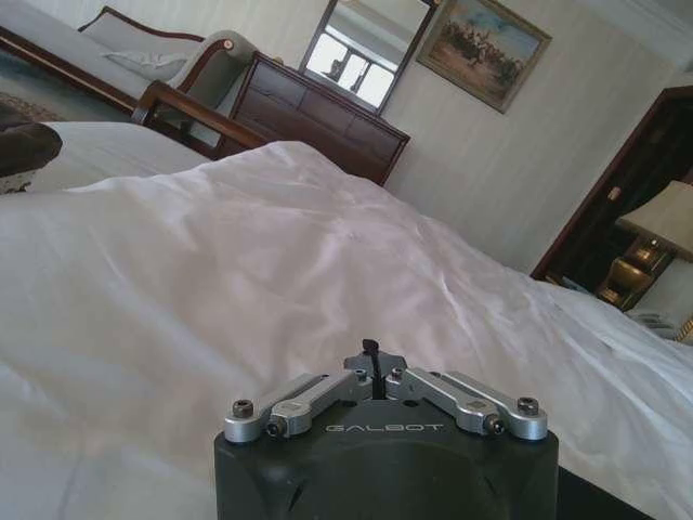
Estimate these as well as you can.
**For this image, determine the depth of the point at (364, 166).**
About 294.5 centimeters

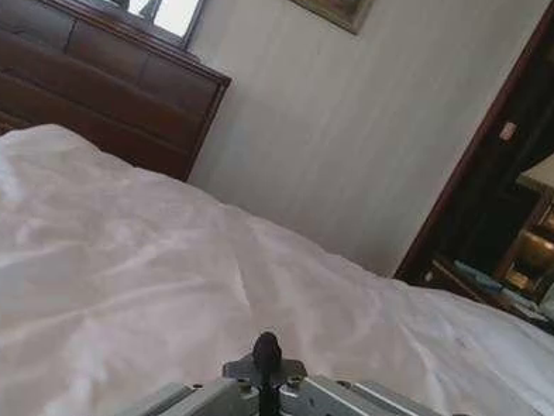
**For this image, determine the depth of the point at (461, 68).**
About 342.5 centimeters

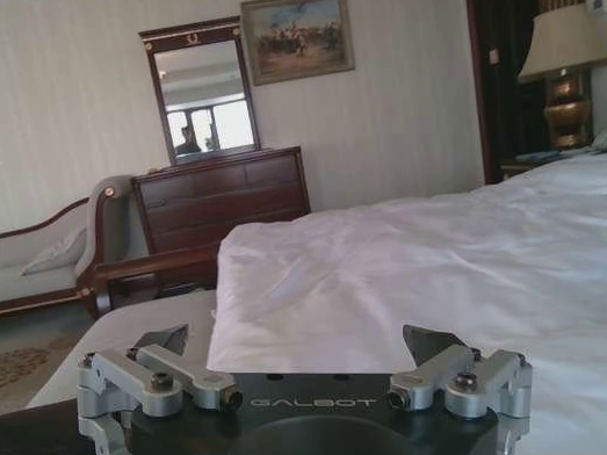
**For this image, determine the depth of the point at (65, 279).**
About 272.3 centimeters

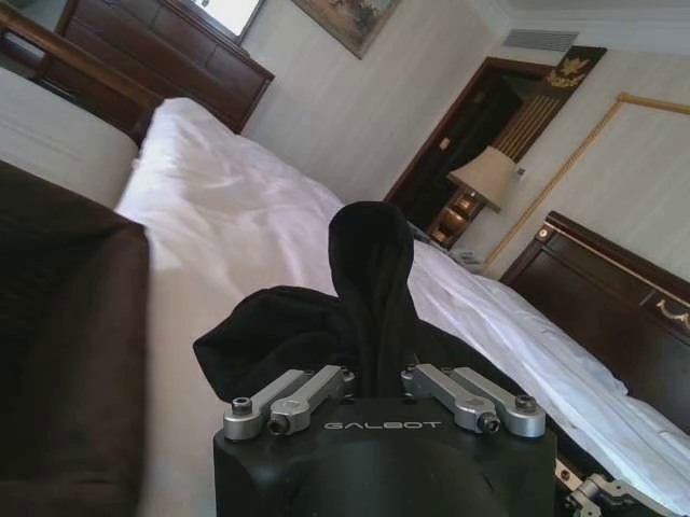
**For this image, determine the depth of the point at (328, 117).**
About 361.1 centimeters

